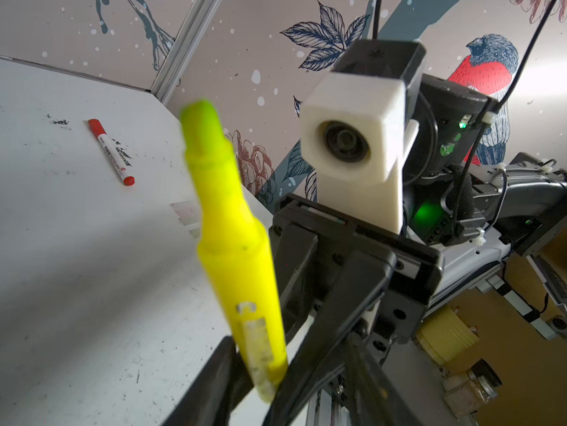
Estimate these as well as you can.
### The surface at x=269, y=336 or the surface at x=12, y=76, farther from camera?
For the surface at x=269, y=336 versus the surface at x=12, y=76, the deeper object is the surface at x=12, y=76.

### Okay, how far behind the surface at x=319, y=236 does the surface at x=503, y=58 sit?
The camera's distance to the surface at x=503, y=58 is greater than its distance to the surface at x=319, y=236 by 384 mm.

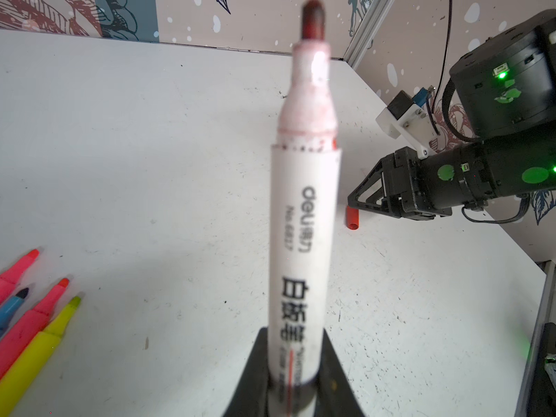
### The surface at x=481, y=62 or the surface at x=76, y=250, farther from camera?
For the surface at x=481, y=62 versus the surface at x=76, y=250, the deeper object is the surface at x=76, y=250.

